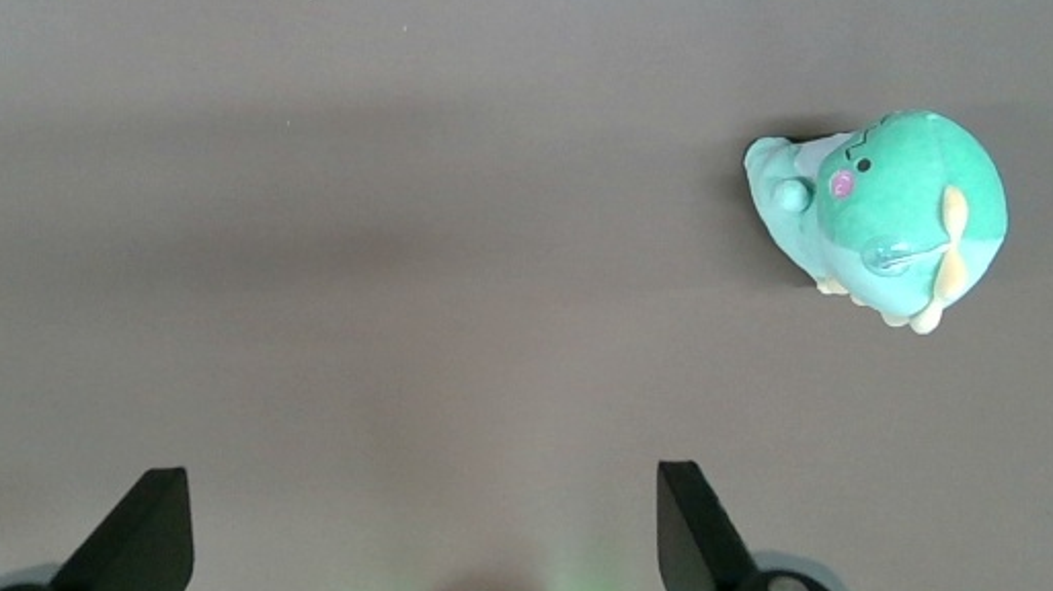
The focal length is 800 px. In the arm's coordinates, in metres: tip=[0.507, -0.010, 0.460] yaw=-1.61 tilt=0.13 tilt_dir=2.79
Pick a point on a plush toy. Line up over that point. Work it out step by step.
Plush toy: pixel (889, 208)
Going straight down, the gripper lands at: (480, 124)
Gap right in the image ≈ 0.236 m
Gap up in the image ≈ -0.022 m
Image right, in the arm's axes = (cos(yaw), sin(yaw)) = (cos(-1.61), sin(-1.61)) = (-0.039, -0.999)
Image up, in the arm's axes = (-sin(yaw), cos(yaw)) = (0.999, -0.039)
Move = gap right × image right + gap up × image up = 0.236 × (-0.039, -0.999) + (-0.022) × (0.999, -0.039) = (-0.031, -0.235) m
New position = tip + move = (0.507, -0.010) + (-0.031, -0.235) = (0.476, -0.245) m
Distance to move = √((-0.031)² + (-0.235)²) = 0.237 m
Lined up before moving (within 0.02 m)? 0.237 ≥ 0.02, so no
